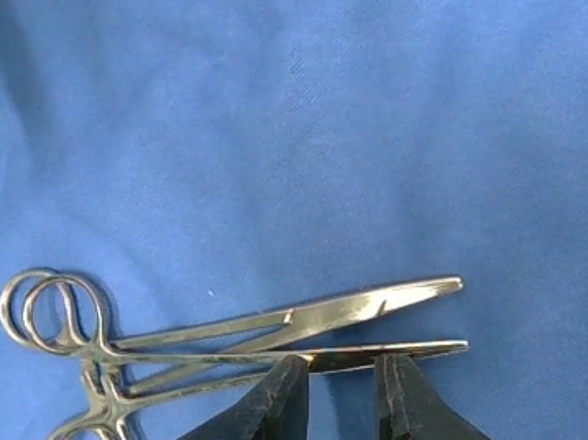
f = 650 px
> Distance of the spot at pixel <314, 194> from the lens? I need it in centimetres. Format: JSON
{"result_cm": 15.7}
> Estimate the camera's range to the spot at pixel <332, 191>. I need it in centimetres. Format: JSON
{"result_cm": 15.5}
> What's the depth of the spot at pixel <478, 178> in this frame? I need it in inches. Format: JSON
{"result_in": 5.4}
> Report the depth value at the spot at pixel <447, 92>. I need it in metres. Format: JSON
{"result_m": 0.141}
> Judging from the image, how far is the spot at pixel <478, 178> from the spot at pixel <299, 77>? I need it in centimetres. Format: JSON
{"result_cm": 4.9}
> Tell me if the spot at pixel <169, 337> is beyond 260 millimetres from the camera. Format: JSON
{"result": false}
